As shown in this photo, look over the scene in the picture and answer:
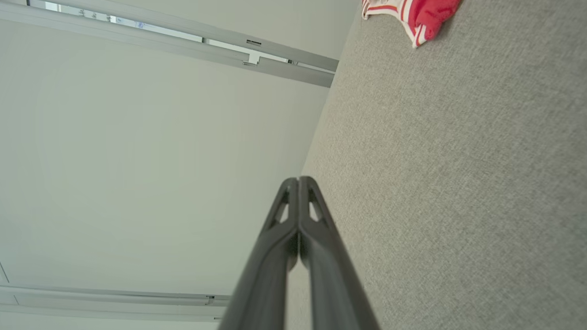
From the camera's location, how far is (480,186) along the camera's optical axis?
0.163m

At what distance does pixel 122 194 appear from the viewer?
2.691 ft

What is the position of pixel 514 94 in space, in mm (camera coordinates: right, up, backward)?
(118, 37, -150)

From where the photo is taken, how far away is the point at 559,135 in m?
0.129

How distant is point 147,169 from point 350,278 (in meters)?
0.841

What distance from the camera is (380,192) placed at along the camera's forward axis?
250 millimetres

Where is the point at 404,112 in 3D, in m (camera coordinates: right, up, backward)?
(0.091, 0.043, -0.233)

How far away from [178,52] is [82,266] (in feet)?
2.676

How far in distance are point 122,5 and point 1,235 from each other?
0.815 m

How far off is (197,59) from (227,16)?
0.120 metres

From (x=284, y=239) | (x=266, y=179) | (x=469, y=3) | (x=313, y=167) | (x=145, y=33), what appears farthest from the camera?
(x=266, y=179)

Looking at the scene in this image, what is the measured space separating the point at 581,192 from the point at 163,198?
0.900m

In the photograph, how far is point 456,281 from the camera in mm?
172

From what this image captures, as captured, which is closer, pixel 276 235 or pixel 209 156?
pixel 276 235

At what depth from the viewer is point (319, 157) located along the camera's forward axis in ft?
1.371

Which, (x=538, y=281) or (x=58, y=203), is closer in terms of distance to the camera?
(x=538, y=281)

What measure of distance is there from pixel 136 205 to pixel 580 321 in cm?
94.9

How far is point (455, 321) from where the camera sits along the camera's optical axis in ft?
0.556

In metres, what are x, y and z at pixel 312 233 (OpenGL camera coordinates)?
(0.005, -0.019, -0.078)

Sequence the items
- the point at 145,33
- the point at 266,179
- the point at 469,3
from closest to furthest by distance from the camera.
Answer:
the point at 469,3 → the point at 145,33 → the point at 266,179

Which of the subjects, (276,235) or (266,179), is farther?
(266,179)

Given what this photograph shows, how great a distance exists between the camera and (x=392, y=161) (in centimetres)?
24.1

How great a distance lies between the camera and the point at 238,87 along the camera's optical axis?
0.720 meters
